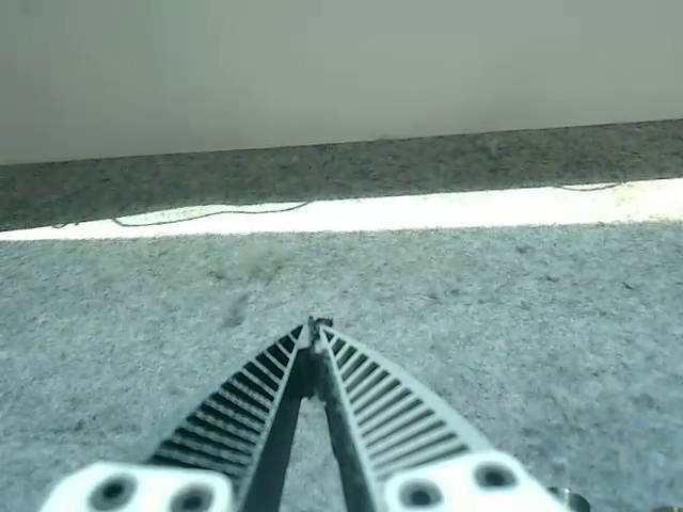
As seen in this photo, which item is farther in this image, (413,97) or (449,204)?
(413,97)

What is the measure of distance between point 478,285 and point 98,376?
22.4 centimetres

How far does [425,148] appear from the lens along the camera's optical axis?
44.1cm

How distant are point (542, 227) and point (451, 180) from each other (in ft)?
0.283

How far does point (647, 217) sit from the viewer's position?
0.337 metres

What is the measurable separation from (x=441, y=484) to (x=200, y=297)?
0.844 ft

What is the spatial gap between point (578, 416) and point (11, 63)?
19.84 inches

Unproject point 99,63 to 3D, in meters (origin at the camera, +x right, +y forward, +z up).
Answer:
(-0.210, 0.418, 0.167)

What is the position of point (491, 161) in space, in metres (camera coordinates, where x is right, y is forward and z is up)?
(0.128, 0.413, 0.081)

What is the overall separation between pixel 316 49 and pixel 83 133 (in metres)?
0.235

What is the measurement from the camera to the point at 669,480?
0.652ft

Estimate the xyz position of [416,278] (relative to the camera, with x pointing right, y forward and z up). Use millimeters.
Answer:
(47, 305, -15)

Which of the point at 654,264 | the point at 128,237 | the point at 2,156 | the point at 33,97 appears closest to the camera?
the point at 654,264

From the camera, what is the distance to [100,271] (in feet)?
1.102

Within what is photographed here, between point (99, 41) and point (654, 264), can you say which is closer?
point (654, 264)

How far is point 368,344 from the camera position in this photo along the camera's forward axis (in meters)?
0.266

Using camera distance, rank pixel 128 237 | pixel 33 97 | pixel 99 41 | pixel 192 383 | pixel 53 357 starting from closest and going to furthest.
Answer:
pixel 192 383 < pixel 53 357 < pixel 128 237 < pixel 99 41 < pixel 33 97

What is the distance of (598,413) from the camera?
22.5 cm

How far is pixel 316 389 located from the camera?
4.81 inches

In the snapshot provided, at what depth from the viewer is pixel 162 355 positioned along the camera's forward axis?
27.1 cm

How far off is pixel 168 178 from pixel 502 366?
325 millimetres

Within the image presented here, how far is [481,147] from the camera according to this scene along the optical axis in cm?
43.3

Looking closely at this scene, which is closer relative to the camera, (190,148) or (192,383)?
(192,383)
